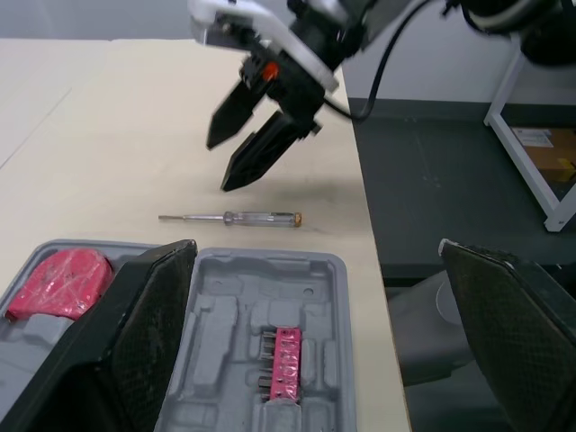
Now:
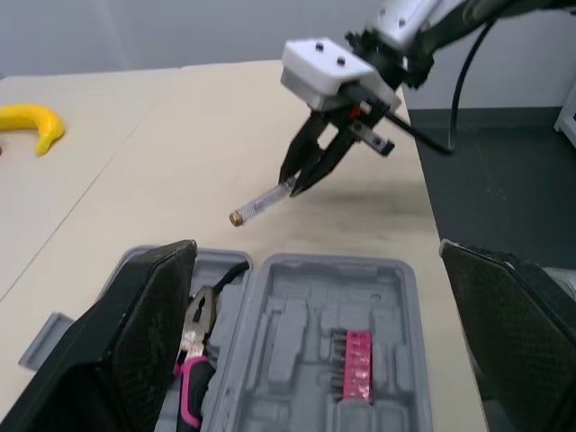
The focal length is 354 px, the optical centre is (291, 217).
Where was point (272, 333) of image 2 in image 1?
[199, 333]
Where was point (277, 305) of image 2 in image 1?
[206, 303]
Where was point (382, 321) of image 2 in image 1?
[312, 317]
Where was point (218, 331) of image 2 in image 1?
hidden
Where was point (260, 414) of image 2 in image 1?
[185, 419]
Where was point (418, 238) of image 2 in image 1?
[351, 231]
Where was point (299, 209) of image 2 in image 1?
[232, 199]
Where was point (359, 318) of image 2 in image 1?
[290, 314]
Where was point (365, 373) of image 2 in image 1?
[293, 371]
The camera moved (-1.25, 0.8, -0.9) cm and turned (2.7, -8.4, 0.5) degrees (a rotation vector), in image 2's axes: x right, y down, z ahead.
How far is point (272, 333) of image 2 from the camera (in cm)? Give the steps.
Same point in image 1: (199, 333)
Lens distortion: small
Without the rotation = (199, 333) rotated by (-2.7, 8.4, -0.5) degrees = (253, 349)
Parallax in x = 253 − 272 = -19 px
Pixels from centre = 253 − 291 = -38 px
Depth = (focal length × move right − pixels from centre × move ahead) / parallax = (354 × (-1.25) − (-38) × (-0.9)) / (-19) = (-442.5 − 34.2) / (-19) = -476.7 / (-19) = 25.1 cm
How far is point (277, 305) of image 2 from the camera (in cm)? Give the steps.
Same point in image 1: (206, 303)
Lens distortion: small
Without the rotation = (206, 303) rotated by (-2.7, 8.4, -0.5) degrees = (259, 319)
Parallax in x = 259 − 277 = -18 px
Pixels from centre = 259 − 291 = -32 px
Depth = (focal length × move right − pixels from centre × move ahead) / parallax = (354 × (-1.25) − (-32) × (-0.9)) / (-18) = (-442.5 − 28.8) / (-18) = -471.3 / (-18) = 26.2 cm
